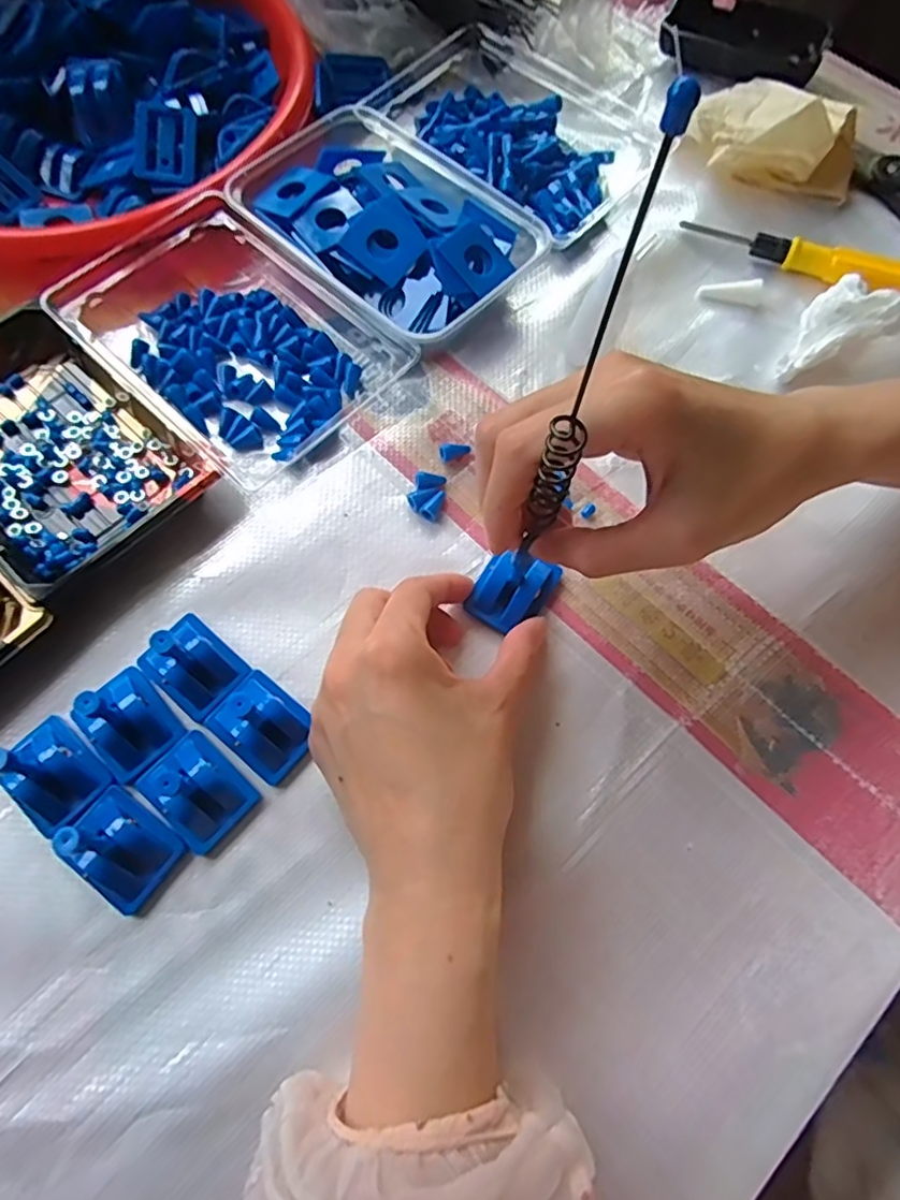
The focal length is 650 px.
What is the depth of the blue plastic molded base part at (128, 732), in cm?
27.4
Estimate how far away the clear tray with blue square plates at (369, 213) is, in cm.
37.9
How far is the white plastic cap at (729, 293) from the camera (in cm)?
38.3
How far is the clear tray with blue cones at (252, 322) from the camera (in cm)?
35.5
